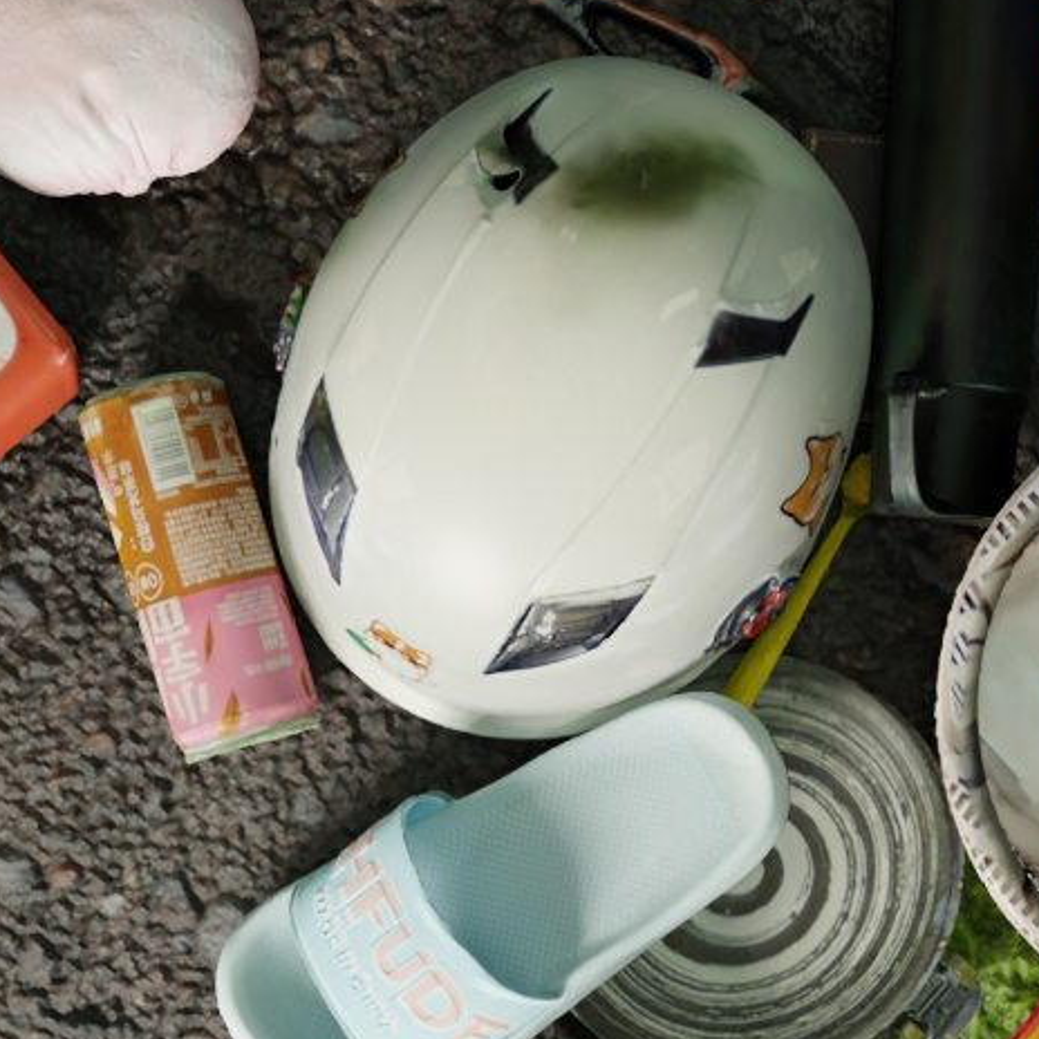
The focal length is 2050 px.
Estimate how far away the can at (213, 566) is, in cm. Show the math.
Opposite edges: (142, 381), (253, 746)
Actual size ≈ 15.1 cm
Size in pixels = √((253 − 142)² + (746 − 381)²) = 382 px
Distance from the camera = focal length × actual size ÷ size in pixels = 2050 × 15.1 ÷ 382 = 81.0 cm
